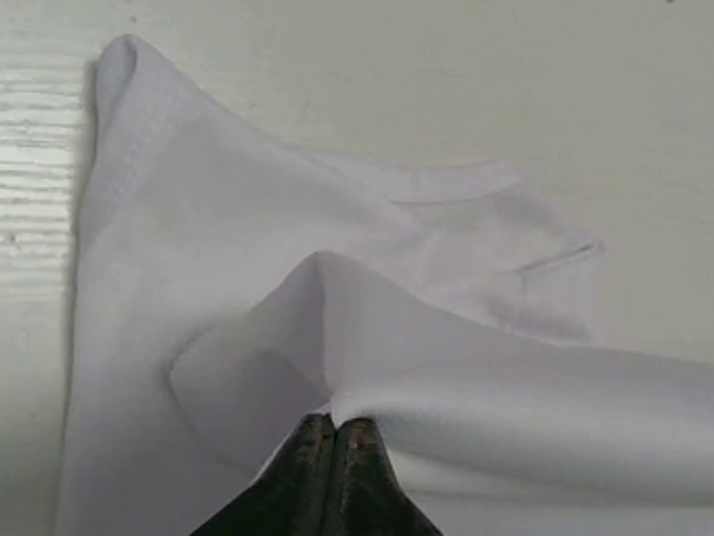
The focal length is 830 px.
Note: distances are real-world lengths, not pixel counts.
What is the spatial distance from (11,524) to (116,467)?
3.6cm

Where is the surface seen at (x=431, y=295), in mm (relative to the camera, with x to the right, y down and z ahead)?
(30, 12, 335)

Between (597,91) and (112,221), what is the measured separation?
234mm

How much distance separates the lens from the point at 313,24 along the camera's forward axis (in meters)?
0.314

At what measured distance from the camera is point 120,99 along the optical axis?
27.6cm

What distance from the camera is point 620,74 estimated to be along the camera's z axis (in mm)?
398

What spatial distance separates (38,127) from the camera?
26.3 cm

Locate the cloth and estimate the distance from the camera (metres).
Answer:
[595,431], 0.175 metres

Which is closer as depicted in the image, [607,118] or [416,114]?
[416,114]

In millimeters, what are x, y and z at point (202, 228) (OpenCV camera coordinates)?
(-53, -13, 289)

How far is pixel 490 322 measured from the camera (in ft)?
1.154

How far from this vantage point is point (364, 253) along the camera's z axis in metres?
0.320

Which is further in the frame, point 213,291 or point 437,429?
point 213,291

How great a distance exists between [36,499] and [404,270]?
0.519 ft

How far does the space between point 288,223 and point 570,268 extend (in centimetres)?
14.3

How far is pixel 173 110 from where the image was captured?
0.934 ft

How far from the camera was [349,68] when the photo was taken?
1.054ft

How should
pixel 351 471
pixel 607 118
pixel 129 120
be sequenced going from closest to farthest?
pixel 351 471 → pixel 129 120 → pixel 607 118
